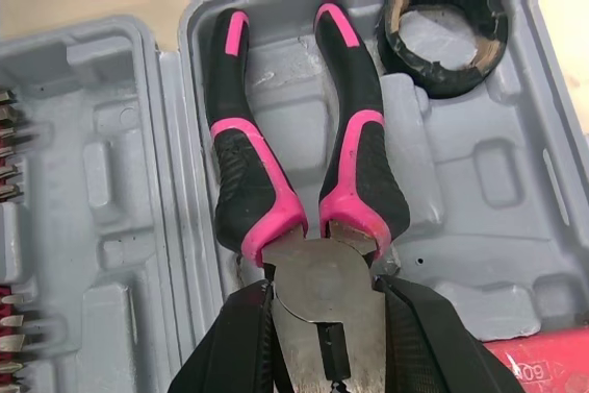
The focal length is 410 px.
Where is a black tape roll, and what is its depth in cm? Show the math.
Position in the image: (486, 16)
Opposite edges: (379, 49), (504, 49)
Size in the image = 504 − 379 = 125 px
True size ≈ 4.3 cm
Depth = focal length × true size ÷ size in the image = 410 × 4.3 ÷ 125 = 14.1 cm
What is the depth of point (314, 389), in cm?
7.8
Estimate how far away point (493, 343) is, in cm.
11.9
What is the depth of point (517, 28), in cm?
13.9
